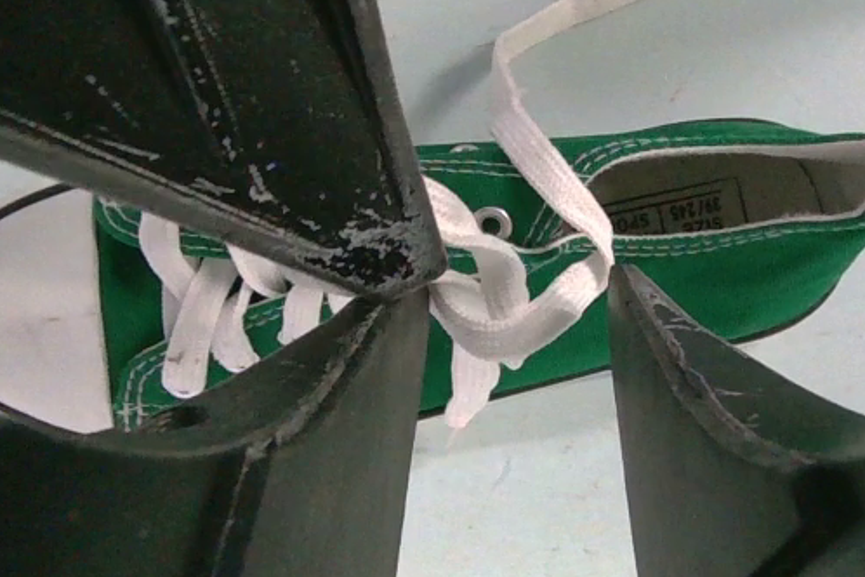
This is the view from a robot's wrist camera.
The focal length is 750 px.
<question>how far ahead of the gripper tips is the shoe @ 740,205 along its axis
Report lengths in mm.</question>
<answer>39</answer>
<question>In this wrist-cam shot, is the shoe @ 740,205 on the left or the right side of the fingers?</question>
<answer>right</answer>
